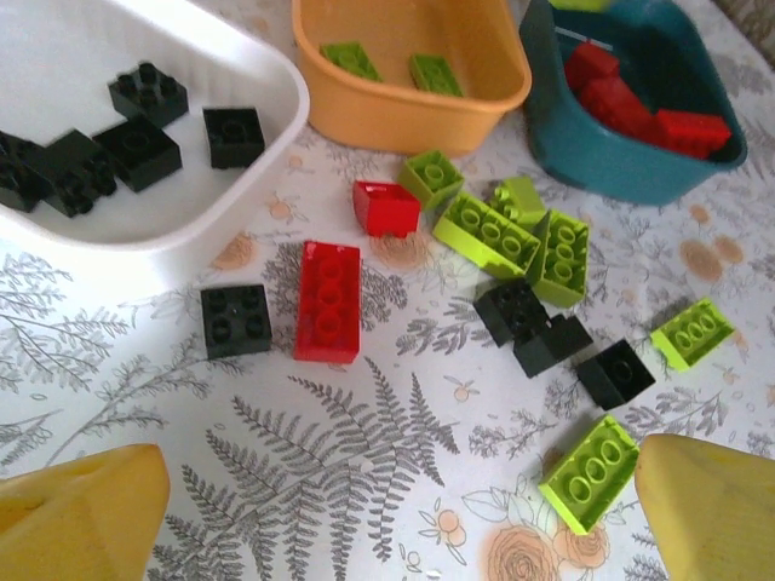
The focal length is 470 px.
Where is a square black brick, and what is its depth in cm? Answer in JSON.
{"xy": [235, 138], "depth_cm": 27.8}
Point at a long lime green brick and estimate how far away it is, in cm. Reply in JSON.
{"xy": [585, 483], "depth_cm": 25.0}
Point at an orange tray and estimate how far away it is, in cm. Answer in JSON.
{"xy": [389, 115], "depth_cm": 29.8}
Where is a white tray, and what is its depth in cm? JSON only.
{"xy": [50, 96], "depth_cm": 28.3}
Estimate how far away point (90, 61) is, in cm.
30.3
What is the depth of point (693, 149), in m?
0.364
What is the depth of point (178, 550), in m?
0.199
